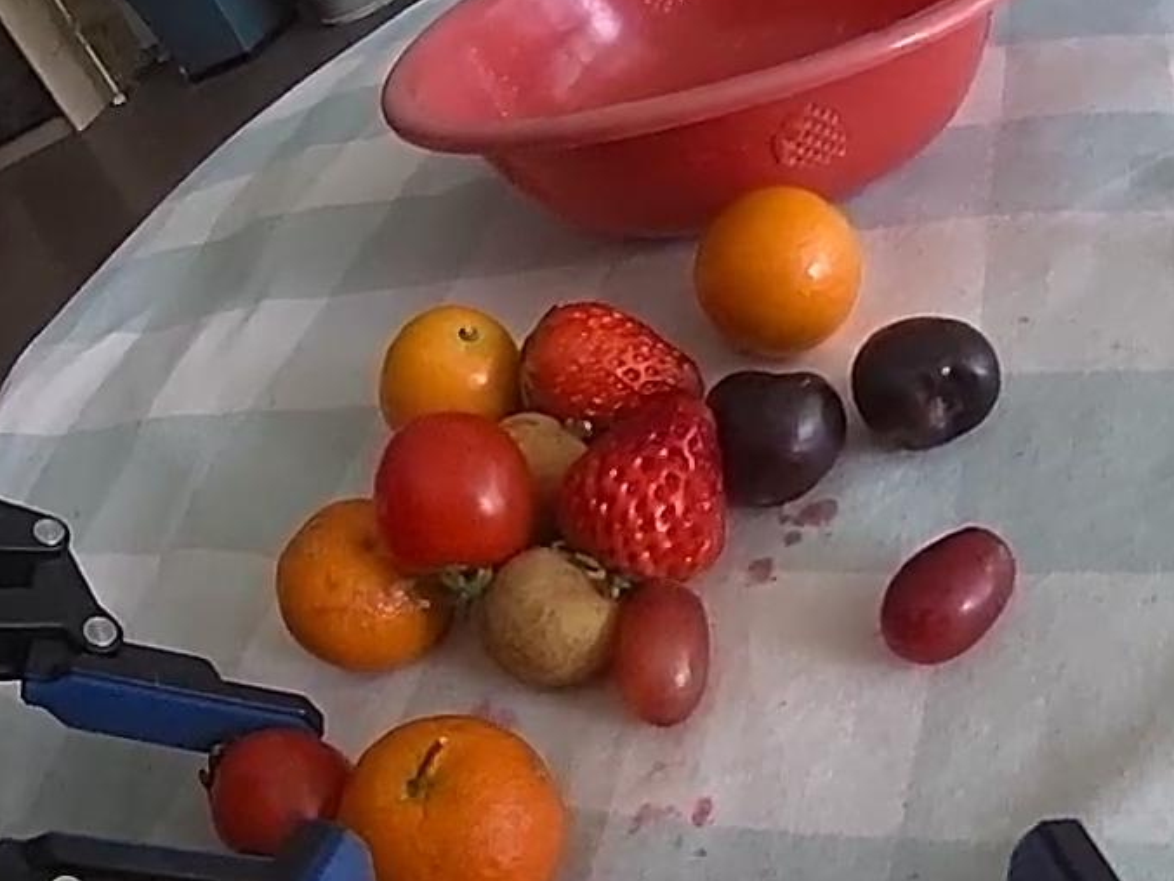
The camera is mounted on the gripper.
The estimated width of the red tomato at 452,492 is 3 cm.
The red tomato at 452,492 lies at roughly 19 cm from the camera.
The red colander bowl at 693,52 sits 35 cm from the camera.
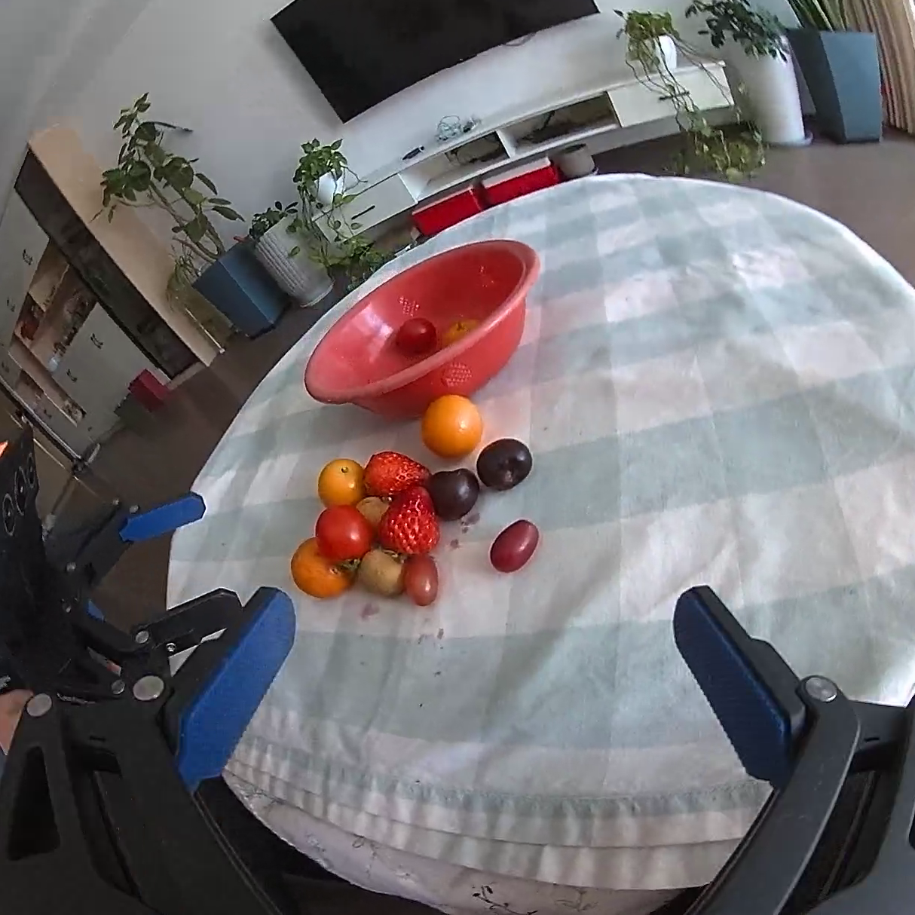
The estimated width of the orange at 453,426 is 4 cm.
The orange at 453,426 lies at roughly 27 cm from the camera.
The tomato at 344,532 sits 24 cm from the camera.
